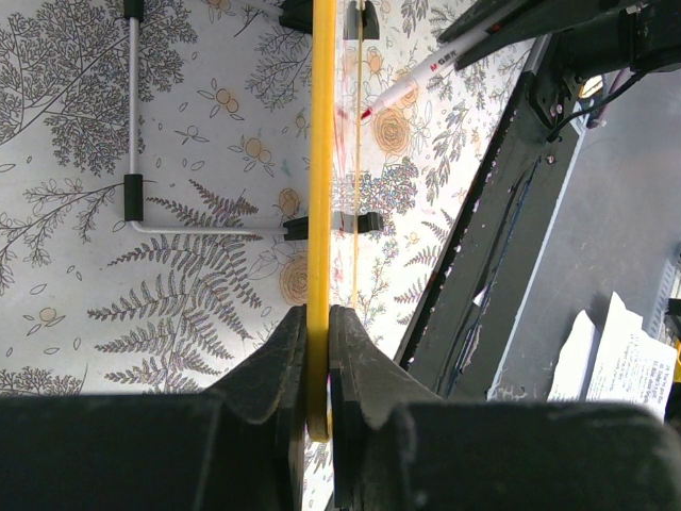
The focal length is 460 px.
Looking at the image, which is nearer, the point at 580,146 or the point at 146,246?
the point at 146,246

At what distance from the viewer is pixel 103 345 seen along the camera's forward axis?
25.1 cm

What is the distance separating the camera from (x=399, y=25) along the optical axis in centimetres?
38.1

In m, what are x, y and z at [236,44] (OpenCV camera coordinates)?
(-0.067, -0.137, 0.294)

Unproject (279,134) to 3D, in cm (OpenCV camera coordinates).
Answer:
(-4.3, -8.3, 31.5)

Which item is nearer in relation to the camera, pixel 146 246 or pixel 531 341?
pixel 146 246

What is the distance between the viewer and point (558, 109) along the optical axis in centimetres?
51.8

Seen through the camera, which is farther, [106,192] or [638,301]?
[638,301]

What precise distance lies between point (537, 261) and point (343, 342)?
1.534 ft

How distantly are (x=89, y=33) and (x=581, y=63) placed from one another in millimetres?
492

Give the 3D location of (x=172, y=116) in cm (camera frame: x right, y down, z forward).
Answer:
(-10.0, -8.3, 27.1)

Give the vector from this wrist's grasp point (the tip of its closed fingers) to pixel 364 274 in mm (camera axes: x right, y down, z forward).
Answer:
(24, -6, 218)

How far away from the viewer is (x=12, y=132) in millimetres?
224

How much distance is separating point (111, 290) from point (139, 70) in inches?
4.98

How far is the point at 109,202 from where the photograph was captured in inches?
9.91

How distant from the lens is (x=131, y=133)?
256mm

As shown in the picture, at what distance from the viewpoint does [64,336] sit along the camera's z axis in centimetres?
24.0

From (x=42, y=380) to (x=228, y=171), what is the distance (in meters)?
0.158

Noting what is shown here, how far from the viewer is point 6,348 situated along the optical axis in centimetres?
22.5

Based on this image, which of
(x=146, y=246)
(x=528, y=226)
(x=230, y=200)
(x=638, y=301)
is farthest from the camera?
(x=638, y=301)

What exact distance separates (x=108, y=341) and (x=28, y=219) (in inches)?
3.01

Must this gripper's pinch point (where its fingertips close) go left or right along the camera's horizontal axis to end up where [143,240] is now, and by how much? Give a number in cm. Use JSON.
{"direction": "left", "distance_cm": 11.0}

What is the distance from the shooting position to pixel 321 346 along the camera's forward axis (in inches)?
4.37

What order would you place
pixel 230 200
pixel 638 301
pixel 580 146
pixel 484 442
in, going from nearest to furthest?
pixel 484 442 → pixel 230 200 → pixel 580 146 → pixel 638 301

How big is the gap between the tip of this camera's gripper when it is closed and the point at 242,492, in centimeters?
10.5

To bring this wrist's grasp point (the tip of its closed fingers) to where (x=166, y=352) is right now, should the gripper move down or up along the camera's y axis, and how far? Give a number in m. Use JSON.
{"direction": "down", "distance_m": 0.038}

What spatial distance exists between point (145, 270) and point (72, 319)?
1.79 inches
